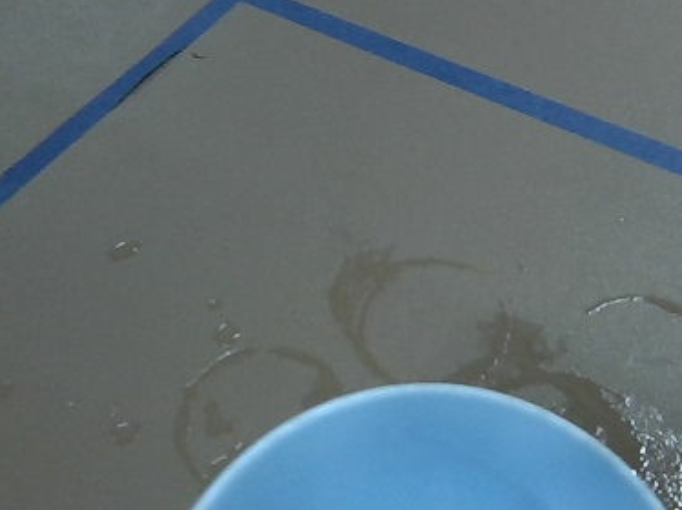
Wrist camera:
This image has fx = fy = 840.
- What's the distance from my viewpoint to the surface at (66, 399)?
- about 23.4 centimeters
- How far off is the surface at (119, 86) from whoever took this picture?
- about 30.6 centimeters
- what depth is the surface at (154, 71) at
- about 30.9 centimeters
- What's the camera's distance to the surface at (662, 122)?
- about 27.0 centimeters
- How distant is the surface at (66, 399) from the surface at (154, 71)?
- about 13.0 centimeters
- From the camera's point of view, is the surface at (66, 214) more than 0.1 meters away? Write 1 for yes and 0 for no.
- 1
